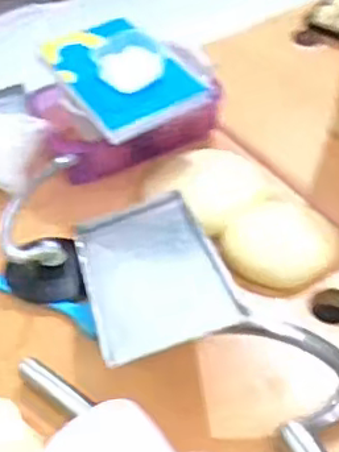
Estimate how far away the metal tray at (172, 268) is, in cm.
74.6
